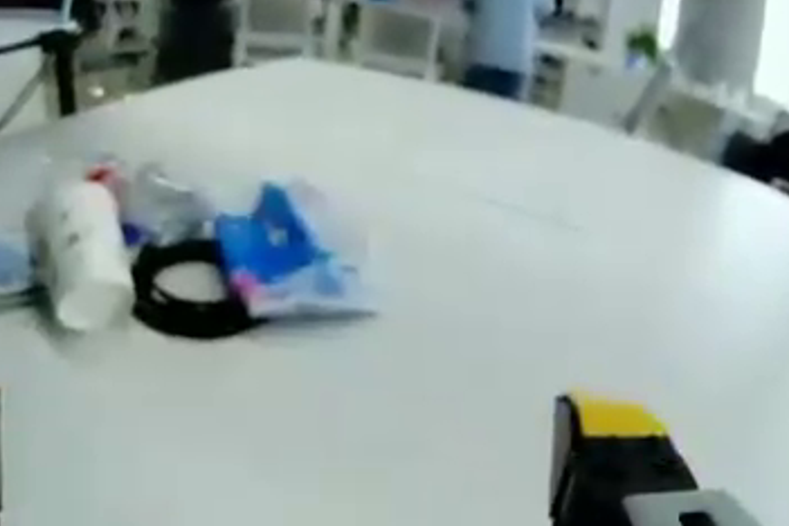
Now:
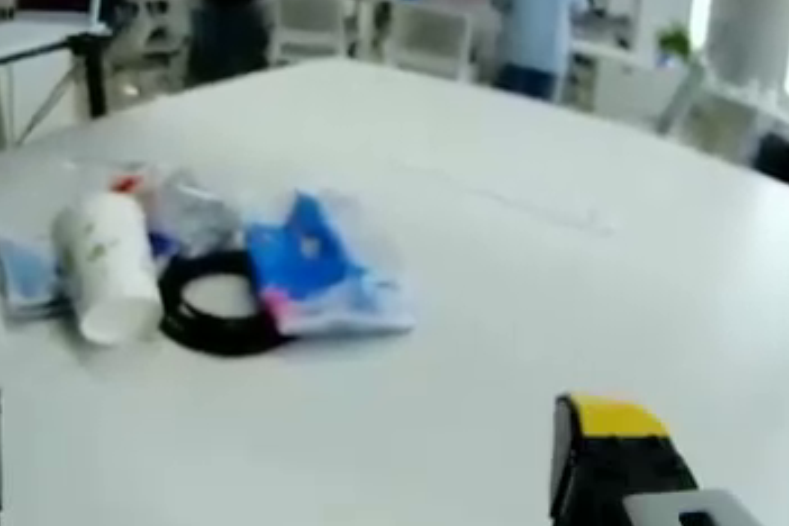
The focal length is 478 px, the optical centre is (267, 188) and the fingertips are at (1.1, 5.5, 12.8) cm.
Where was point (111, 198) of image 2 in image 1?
[85, 188]
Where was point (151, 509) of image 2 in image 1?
[131, 489]
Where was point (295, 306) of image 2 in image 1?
[263, 290]
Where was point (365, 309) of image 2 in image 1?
[332, 292]
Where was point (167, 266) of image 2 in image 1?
[139, 254]
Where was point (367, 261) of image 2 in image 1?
[333, 248]
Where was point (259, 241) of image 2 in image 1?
[228, 231]
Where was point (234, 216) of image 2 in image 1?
[205, 207]
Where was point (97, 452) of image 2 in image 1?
[76, 435]
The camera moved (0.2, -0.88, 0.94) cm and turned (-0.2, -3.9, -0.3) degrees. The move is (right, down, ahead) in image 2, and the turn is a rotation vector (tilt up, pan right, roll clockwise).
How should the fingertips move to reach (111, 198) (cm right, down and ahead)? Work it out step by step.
Match in image 1: (85, 188)
Lens distortion: too large to triangulate
Depth by eye ≈ 31.3 cm
Right of the camera ≈ -10.6 cm
Down from the camera ≈ 0.7 cm
From the fingertips = (right, down, depth) - fingertips = (-10.6, 0.7, 31.3) - (1.1, 5.5, 12.8) = (-11.7, -4.8, 18.5) cm
Is that point where the fingertips would close? no
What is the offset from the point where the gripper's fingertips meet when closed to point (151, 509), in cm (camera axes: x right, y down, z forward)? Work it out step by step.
Match in image 1: (131, 489)
Lens distortion: too large to triangulate
Depth by eye ≈ 18.9 cm
Right of the camera ≈ -5.6 cm
Down from the camera ≈ 15.6 cm
From the fingertips = (right, down, depth) - fingertips = (-5.6, 15.6, 18.9) - (1.1, 5.5, 12.8) = (-6.7, 10.1, 6.1) cm
Is that point where the fingertips would close? no
